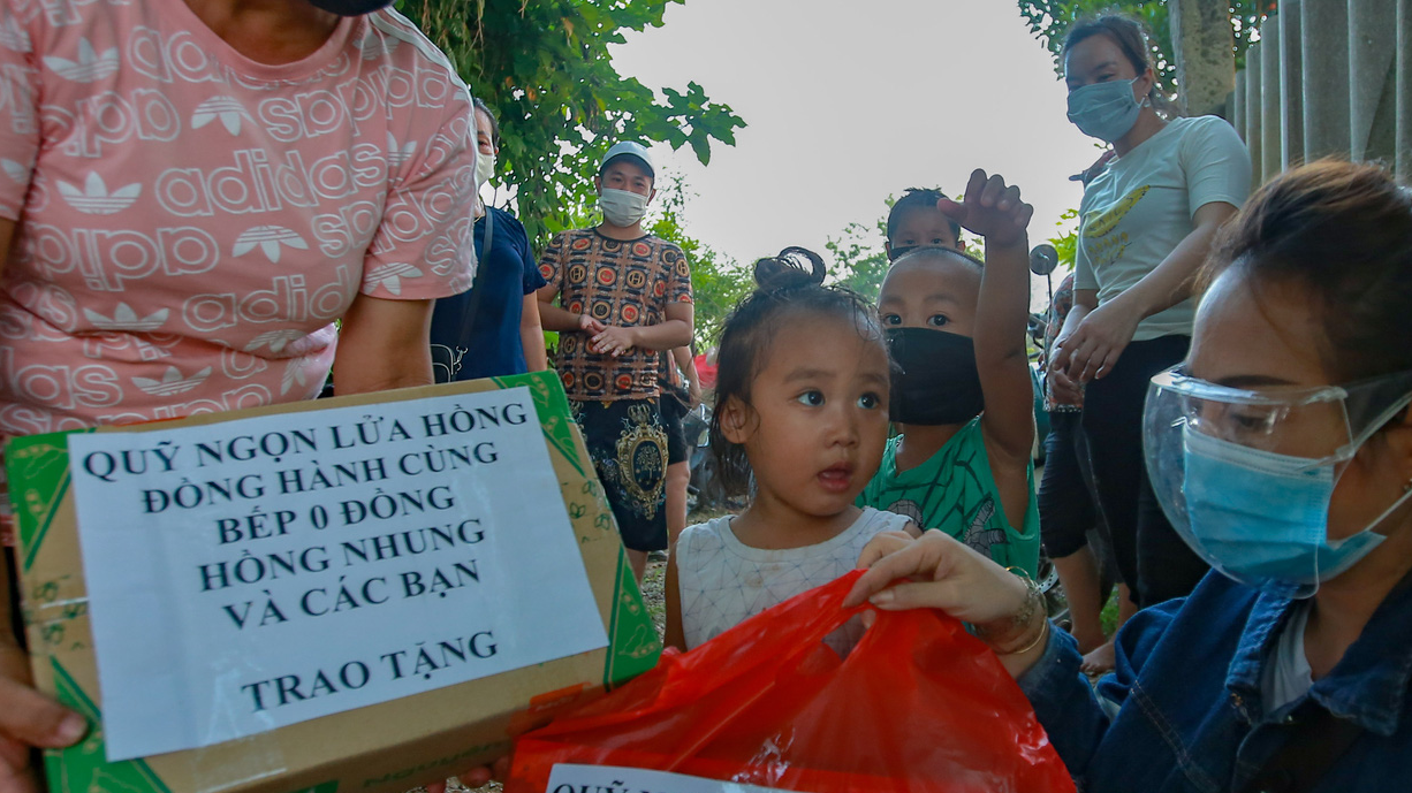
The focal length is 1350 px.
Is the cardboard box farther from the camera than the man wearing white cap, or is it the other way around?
The man wearing white cap

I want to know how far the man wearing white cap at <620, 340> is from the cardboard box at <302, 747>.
About 226 cm

